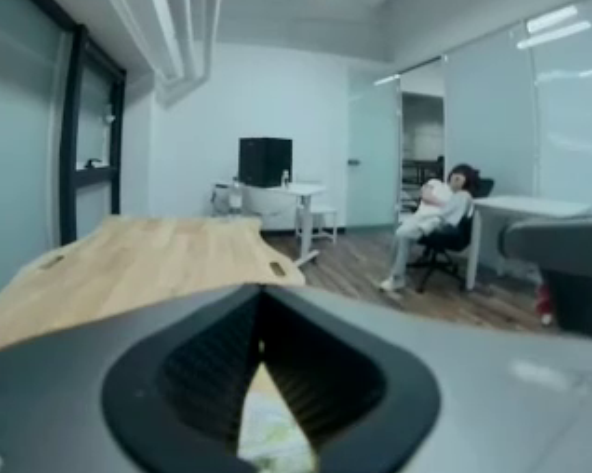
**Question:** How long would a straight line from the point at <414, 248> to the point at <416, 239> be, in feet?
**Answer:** 2.7 feet

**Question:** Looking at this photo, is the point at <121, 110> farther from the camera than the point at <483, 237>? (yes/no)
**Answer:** No

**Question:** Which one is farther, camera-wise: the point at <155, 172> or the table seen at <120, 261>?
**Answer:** The point at <155, 172>

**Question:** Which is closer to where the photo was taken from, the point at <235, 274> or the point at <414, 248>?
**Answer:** The point at <235, 274>

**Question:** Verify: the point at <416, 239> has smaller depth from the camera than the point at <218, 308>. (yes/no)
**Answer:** No

